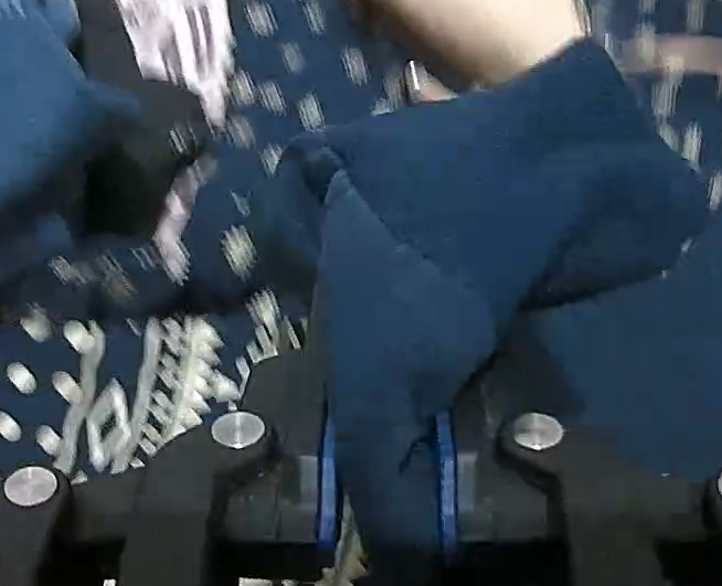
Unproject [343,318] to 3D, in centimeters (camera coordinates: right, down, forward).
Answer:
(-0.3, 0.4, 10.2)

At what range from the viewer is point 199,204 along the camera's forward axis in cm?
23.3

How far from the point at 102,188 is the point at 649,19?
0.25m

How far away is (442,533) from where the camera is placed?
0.248 feet

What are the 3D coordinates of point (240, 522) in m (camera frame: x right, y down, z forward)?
(-0.014, 0.028, 0.076)

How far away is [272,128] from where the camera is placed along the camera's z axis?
0.858ft

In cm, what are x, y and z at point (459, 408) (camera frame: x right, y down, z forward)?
(1.3, 1.6, 9.1)

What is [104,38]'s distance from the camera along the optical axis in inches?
12.80

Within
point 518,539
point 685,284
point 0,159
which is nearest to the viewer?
point 518,539

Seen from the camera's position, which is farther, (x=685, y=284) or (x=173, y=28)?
(x=173, y=28)

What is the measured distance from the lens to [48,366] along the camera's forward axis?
0.723 feet

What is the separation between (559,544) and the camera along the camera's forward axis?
2.83 inches

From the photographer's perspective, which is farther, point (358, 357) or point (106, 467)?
point (106, 467)

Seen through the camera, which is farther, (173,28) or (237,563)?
(173,28)

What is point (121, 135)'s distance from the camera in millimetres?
215

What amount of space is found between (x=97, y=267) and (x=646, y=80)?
0.22 meters

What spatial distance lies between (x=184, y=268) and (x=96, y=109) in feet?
0.20

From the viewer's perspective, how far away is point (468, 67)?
253 mm

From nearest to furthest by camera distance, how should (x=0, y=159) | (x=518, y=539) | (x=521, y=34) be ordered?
(x=518, y=539), (x=0, y=159), (x=521, y=34)

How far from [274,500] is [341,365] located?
2.4 cm

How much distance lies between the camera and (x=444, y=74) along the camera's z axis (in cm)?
26.4

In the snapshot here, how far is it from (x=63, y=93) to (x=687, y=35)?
256 millimetres

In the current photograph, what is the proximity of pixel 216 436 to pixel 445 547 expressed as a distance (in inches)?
1.22
